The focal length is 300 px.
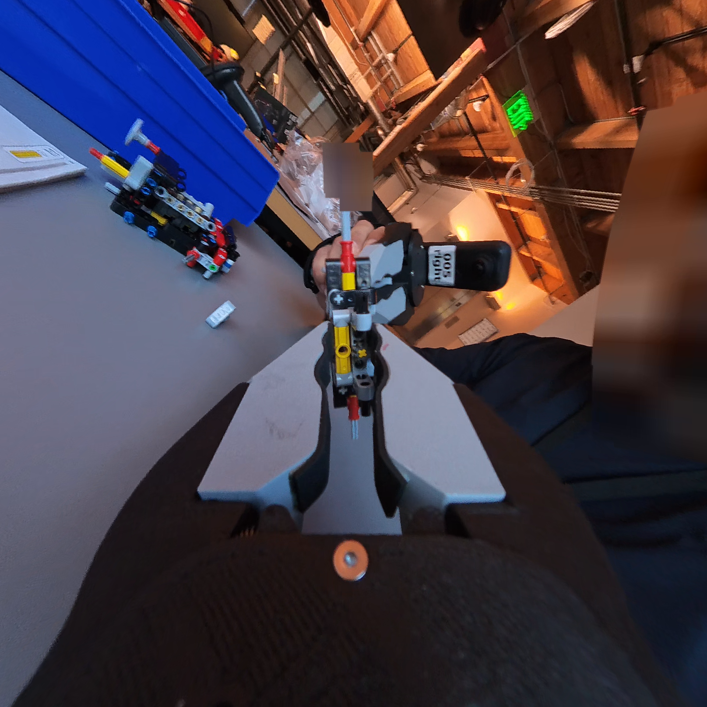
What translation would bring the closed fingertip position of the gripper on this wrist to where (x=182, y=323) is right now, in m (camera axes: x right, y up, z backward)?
(-0.116, 0.005, -0.049)

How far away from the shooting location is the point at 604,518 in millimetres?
259

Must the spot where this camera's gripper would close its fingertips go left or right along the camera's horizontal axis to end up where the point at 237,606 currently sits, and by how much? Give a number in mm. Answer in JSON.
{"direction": "left", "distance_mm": 17}

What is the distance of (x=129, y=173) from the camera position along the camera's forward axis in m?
0.228

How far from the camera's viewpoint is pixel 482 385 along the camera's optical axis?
1.374 ft

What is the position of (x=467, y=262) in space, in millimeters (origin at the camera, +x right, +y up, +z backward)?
(110, 88, -285)

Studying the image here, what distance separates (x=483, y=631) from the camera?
4.2 centimetres

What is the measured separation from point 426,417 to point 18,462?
5.10 inches

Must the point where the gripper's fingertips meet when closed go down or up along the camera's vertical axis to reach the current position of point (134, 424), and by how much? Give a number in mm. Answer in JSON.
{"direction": "down", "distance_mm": 47}

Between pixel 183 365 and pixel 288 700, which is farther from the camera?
pixel 183 365

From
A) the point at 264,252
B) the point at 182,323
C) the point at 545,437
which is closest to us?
the point at 182,323

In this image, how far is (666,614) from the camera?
20.8cm

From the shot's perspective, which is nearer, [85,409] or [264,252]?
[85,409]

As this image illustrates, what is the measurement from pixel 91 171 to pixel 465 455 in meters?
0.332

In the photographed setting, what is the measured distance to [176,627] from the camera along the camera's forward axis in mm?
43

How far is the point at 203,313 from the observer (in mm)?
228

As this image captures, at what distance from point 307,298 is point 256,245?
0.357 feet

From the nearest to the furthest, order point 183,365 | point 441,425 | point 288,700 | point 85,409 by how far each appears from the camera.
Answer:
point 288,700, point 441,425, point 85,409, point 183,365

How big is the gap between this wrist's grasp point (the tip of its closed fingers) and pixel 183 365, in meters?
0.107

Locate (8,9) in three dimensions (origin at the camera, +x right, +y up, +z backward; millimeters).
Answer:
(-241, 240, -207)

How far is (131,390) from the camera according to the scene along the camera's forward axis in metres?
0.141

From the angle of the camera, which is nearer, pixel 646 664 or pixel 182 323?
pixel 646 664

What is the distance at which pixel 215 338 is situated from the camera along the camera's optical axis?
0.219 m

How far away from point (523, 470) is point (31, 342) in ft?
0.593

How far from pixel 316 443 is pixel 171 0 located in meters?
5.534

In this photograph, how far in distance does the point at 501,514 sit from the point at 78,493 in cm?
13.2

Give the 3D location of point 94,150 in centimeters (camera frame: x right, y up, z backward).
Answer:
(-18.9, 14.8, -21.6)
